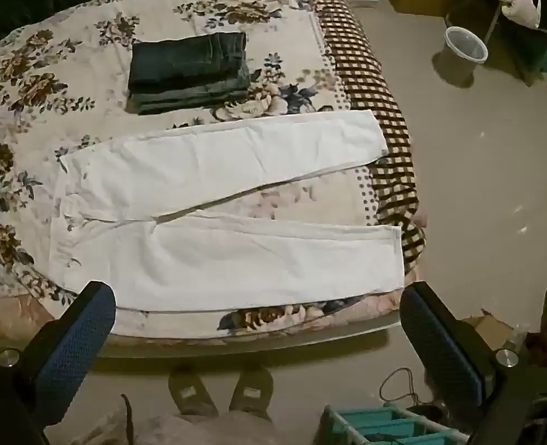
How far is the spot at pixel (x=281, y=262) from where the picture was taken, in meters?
0.75
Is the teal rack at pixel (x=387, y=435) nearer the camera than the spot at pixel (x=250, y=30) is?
Yep
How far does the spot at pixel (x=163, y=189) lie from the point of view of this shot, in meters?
0.77
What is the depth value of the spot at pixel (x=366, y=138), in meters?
0.82
